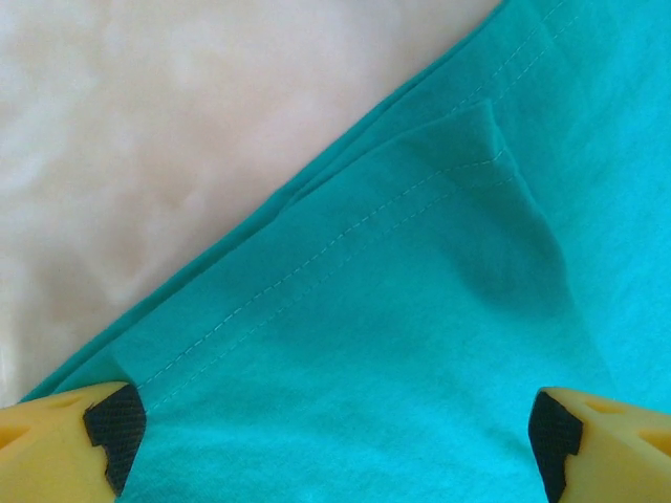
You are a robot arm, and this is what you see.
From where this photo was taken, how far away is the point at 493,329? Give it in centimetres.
12.2 centimetres.
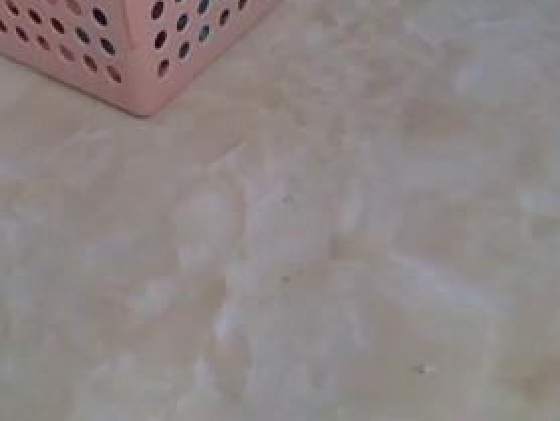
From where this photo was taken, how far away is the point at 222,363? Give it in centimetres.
26.8 centimetres.
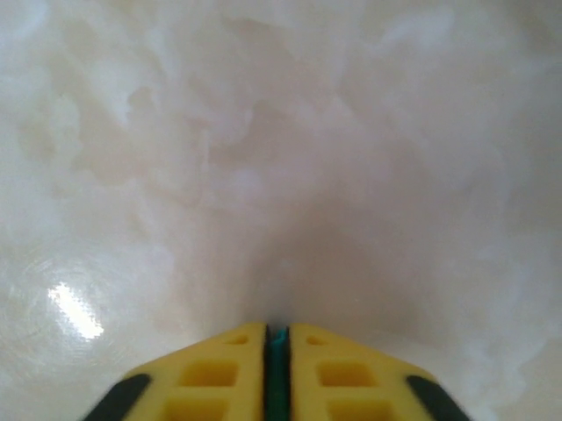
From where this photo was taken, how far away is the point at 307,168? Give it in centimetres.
8.8 centimetres.
